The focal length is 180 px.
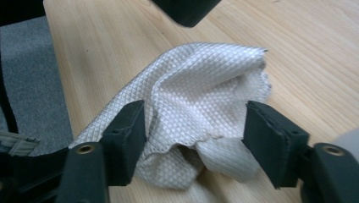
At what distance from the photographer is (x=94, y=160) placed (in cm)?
6.0

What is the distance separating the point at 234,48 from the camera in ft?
0.383

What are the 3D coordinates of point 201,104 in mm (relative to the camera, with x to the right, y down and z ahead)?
(14, 2, 113)

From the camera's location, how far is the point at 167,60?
0.128 m

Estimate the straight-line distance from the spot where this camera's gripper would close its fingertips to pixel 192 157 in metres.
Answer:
0.026

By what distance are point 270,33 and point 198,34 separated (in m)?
0.088

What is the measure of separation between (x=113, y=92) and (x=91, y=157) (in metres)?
0.114

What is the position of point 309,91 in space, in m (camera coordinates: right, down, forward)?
(0.122, -0.010, 0.171)

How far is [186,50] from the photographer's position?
12.6cm

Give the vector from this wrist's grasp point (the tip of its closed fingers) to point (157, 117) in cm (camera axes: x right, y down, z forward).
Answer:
(-2.0, 0.0, -1.6)

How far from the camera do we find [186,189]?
0.120 meters

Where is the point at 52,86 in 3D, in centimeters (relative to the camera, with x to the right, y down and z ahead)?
(-69.5, -8.4, 100.1)

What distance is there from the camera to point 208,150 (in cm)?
9.0

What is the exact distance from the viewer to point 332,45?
0.210 m

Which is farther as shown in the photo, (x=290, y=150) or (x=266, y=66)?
(x=266, y=66)

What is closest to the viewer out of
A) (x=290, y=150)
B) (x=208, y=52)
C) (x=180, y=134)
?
(x=290, y=150)

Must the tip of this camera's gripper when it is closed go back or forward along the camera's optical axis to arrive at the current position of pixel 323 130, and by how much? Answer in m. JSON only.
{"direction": "forward", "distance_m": 0.034}

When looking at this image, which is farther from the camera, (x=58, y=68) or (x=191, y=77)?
(x=58, y=68)

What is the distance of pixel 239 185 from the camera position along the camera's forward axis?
121 millimetres

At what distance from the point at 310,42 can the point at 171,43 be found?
163 millimetres

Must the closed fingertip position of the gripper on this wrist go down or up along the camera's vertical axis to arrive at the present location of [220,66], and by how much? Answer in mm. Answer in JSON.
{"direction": "up", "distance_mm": 30}

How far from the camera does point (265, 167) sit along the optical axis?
0.079 meters

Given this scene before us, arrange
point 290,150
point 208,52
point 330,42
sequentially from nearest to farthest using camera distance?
point 290,150
point 208,52
point 330,42

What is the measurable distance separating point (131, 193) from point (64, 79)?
130 mm

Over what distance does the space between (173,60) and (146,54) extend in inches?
3.14
